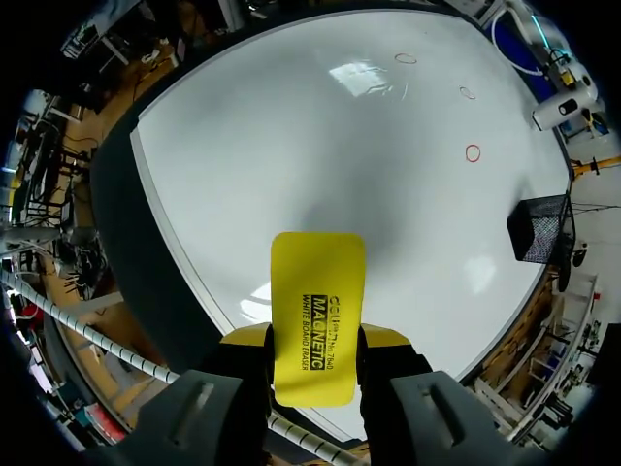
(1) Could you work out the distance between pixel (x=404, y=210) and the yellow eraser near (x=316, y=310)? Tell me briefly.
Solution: I get 14.0 cm.
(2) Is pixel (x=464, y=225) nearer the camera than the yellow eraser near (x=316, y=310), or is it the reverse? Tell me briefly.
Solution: The yellow eraser near (x=316, y=310) is nearer.
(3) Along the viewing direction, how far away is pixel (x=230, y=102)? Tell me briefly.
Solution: Approximately 17.9 cm.
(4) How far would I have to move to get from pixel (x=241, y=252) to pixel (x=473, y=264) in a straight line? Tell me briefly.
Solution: Straight line: 25.8 cm.
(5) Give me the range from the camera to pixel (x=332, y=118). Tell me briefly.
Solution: 18.2 cm or so.
